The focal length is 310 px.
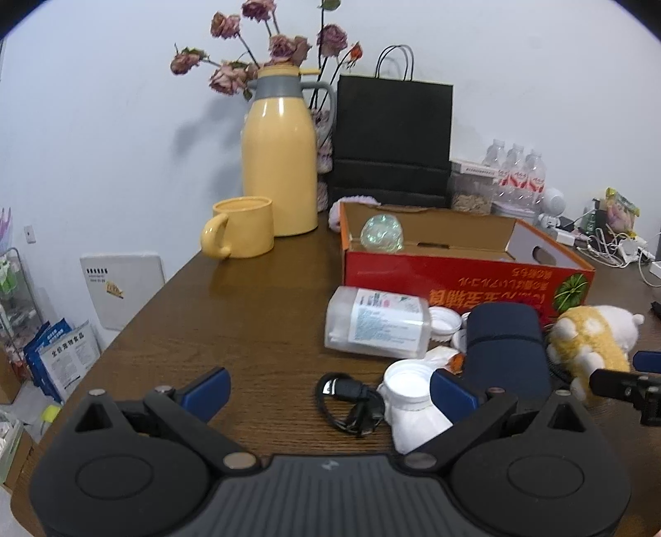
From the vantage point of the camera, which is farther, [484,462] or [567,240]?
[567,240]

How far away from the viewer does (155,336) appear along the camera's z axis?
0.275m

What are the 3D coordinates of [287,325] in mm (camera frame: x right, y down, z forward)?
(-42, 27, 299)

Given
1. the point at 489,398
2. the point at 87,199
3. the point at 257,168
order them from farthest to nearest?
the point at 87,199 → the point at 257,168 → the point at 489,398

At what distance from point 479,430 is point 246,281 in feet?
1.151

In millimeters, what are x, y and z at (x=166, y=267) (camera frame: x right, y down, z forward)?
(-527, -99, 880)

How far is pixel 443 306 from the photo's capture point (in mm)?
306

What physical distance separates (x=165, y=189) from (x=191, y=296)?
60.6cm

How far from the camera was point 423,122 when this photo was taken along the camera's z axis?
551 mm

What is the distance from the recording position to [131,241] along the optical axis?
84.4 cm

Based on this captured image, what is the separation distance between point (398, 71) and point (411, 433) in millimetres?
760

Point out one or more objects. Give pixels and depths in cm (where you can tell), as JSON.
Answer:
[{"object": "white open bottle", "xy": [413, 405], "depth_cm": 19.2}, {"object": "yellow mug", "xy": [244, 227], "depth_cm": 42.1}, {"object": "black cable", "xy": [351, 401]}, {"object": "black paper bag", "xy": [393, 141], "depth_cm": 58.1}, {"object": "clear plastic jar", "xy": [376, 326]}, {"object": "iridescent ball", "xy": [382, 234], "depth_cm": 41.3}]

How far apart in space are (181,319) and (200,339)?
5.0cm

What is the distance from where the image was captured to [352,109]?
557 millimetres

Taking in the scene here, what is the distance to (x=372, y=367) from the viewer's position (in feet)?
0.810

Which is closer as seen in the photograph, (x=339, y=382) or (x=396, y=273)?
(x=339, y=382)

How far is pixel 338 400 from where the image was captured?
21.7cm

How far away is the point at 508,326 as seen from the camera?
225 millimetres
